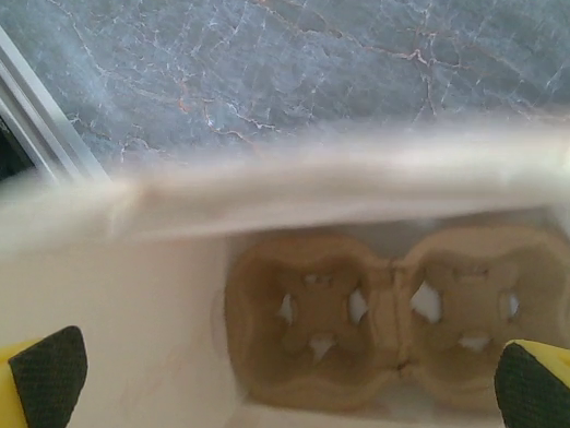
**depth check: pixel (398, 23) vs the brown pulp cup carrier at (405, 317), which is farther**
pixel (398, 23)

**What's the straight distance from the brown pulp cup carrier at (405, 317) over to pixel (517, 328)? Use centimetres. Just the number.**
6.6

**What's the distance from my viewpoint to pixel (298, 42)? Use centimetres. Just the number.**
31.1

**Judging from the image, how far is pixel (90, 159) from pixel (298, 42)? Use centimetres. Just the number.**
19.6

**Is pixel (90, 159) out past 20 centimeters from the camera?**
Yes

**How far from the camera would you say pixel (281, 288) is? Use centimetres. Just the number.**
28.8

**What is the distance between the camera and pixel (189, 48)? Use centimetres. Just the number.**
33.0

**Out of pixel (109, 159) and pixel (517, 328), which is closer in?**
pixel (517, 328)

